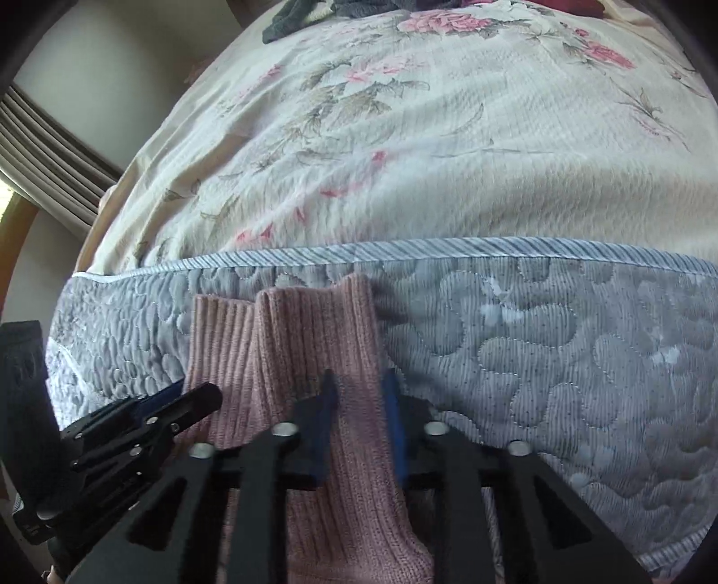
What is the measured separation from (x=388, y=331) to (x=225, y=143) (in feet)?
0.944

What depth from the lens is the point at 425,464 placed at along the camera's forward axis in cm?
6.5

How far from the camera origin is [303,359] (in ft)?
0.415

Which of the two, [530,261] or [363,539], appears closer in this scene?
[363,539]

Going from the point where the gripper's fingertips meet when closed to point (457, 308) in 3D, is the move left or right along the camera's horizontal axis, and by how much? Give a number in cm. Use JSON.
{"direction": "right", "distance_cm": 4.4}

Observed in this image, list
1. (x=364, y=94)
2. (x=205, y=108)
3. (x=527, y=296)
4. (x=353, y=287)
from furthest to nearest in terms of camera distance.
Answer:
1. (x=205, y=108)
2. (x=364, y=94)
3. (x=353, y=287)
4. (x=527, y=296)

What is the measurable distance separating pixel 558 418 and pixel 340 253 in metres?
0.136

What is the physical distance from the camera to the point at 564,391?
0.290 ft

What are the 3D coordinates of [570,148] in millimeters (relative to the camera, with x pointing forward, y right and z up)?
(110, 129, 96)

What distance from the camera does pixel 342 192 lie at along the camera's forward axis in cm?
14.7

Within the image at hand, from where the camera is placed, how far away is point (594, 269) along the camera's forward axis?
0.094m

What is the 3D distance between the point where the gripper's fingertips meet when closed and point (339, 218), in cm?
8.8

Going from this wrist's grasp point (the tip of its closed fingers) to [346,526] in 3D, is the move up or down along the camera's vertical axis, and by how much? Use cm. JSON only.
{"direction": "down", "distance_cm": 5.7}

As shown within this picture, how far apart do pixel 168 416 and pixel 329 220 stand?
14.4cm

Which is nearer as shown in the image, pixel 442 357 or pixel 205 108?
pixel 442 357

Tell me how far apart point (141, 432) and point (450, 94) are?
31.4cm

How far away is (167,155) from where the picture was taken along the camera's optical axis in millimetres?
358

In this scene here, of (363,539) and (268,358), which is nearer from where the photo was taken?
(363,539)

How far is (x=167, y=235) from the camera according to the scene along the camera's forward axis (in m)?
0.225

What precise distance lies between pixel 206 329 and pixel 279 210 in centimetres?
9.3

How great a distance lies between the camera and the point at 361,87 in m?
0.220

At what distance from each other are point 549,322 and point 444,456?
7.9cm

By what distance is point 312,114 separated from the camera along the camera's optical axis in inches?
8.98

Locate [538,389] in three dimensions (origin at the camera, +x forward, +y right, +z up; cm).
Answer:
(9.5, 7.6, -3.5)

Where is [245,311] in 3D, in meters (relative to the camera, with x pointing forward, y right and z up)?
(0.163, -0.072, -0.003)

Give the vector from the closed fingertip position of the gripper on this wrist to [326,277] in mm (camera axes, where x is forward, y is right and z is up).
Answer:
(23, -19, 52)

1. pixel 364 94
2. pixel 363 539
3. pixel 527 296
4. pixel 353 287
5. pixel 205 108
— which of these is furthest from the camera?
pixel 205 108
